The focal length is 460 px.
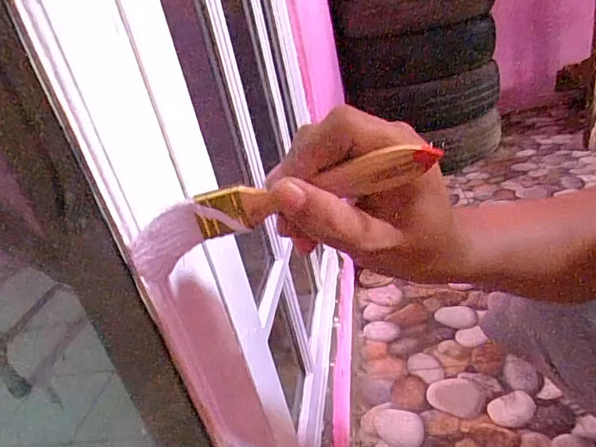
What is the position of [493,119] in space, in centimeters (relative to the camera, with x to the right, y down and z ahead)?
(78.9, -41.8, 182.0)

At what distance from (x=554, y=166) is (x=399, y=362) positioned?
43.80 inches

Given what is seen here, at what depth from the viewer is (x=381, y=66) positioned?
169.4cm

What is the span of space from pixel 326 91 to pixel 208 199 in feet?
4.031

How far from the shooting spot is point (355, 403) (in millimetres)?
882

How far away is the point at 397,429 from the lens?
2.708 feet

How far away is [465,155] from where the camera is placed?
1780 millimetres

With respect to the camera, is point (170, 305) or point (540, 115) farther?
point (540, 115)

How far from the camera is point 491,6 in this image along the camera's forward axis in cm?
168.2

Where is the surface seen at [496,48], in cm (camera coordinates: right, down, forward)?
(80.1, -70.8, 182.0)

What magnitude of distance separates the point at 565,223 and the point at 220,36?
38.1 centimetres

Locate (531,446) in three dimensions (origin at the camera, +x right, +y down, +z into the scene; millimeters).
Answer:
(384, 367, 740)

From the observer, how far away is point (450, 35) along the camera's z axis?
1.707 m

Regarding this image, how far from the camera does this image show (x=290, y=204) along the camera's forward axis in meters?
0.211

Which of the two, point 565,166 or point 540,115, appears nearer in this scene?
point 565,166

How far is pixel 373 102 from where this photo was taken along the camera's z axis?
70.68 inches

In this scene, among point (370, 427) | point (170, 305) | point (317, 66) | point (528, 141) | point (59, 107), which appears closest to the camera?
point (59, 107)

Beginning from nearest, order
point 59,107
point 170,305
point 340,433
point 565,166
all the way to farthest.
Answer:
point 59,107
point 170,305
point 340,433
point 565,166

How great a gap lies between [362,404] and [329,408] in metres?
0.153

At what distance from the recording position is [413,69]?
1.768 meters

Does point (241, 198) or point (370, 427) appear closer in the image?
point (241, 198)

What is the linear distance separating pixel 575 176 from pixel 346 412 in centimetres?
126.6

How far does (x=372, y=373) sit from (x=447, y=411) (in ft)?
0.524
